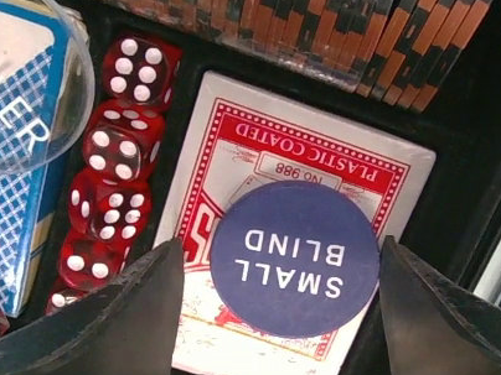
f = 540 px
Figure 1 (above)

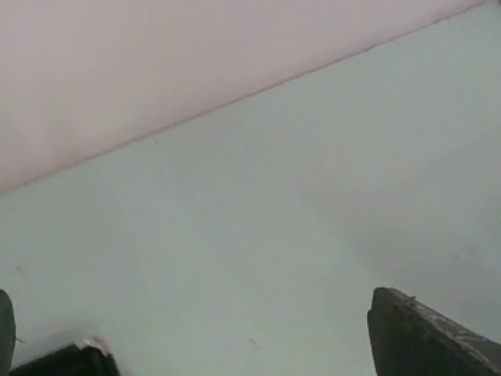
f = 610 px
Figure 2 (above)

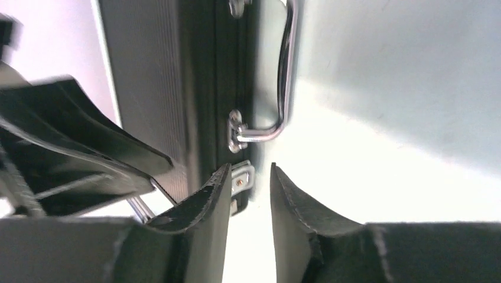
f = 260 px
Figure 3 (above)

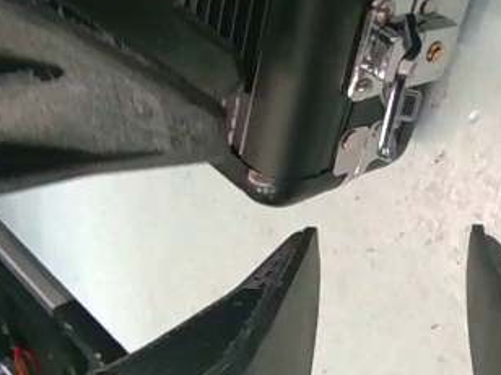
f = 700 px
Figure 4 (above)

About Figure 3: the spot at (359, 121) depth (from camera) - 0.16 m
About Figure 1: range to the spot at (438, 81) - 0.12 m
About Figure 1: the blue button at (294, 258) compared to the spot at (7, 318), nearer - The blue button at (294, 258)
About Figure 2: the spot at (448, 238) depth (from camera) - 0.50 m
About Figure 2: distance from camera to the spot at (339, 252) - 0.49 m
